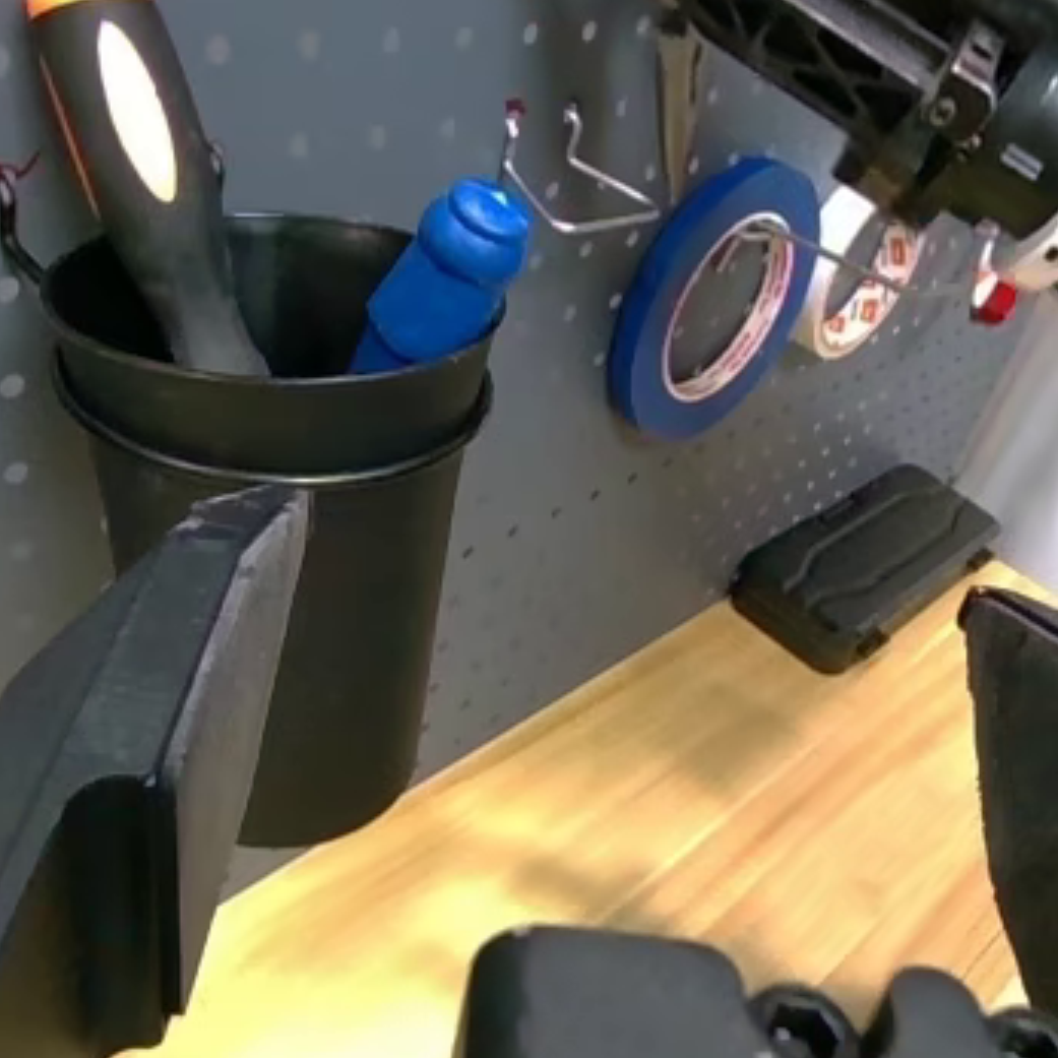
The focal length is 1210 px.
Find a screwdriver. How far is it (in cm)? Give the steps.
Location: (120, 89)
Endpoints: (86, 190), (209, 145)
Apparent span = √((209 − 86)² + (190 − 145)²) = 131 px
True span ≈ 2.4 cm
Depth = focal length × true span ÷ apparent span = 1210 × 2.4 ÷ 131 = 22.2 cm
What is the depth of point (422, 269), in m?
0.207
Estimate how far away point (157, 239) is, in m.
0.226
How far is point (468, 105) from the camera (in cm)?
33.4
